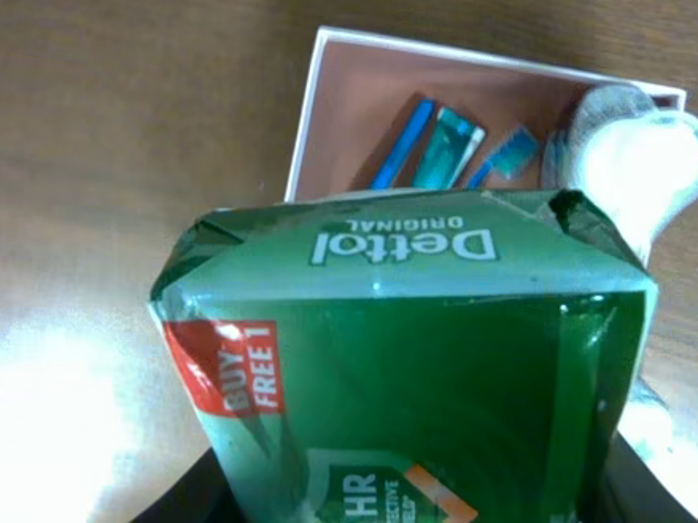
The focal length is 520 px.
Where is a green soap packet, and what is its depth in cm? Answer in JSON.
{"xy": [403, 331], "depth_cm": 5.6}
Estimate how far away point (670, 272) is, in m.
0.348
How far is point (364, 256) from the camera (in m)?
0.061
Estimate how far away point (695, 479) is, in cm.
35.5
